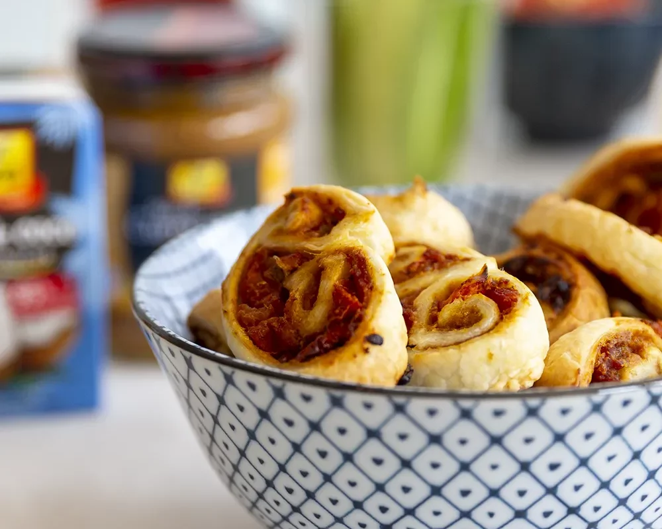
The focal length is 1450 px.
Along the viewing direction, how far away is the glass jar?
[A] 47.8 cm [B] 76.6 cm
[A]
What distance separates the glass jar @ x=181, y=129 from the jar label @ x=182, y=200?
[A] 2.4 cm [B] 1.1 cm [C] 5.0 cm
[A]
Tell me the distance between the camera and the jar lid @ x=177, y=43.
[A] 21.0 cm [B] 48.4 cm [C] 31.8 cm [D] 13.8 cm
[B]
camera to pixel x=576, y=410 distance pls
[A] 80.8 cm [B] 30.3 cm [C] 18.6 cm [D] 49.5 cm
[B]
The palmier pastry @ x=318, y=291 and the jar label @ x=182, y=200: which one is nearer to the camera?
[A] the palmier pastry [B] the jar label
[A]
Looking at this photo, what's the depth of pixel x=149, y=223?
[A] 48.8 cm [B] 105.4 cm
[A]
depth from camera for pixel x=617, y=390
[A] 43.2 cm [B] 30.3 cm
[B]
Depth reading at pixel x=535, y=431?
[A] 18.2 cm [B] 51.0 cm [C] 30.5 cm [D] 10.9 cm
[C]
